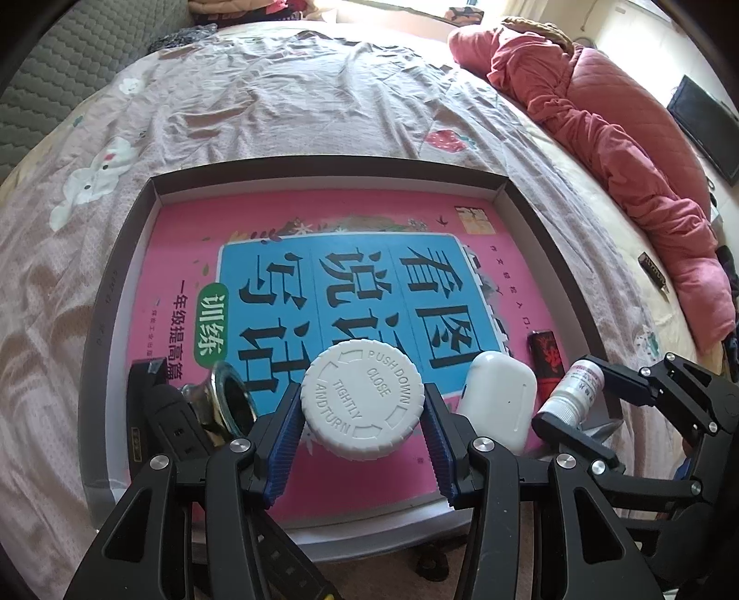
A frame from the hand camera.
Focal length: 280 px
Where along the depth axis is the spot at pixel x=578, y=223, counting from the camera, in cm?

approximately 26.5 centimetres

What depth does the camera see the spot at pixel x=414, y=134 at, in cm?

approximately 28.5 centimetres

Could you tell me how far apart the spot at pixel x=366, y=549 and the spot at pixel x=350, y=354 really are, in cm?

approximately 7.9 centimetres

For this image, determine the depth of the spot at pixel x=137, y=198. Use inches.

approximately 5.3 inches

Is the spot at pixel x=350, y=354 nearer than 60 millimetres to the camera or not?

no

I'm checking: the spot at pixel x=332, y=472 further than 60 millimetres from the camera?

yes

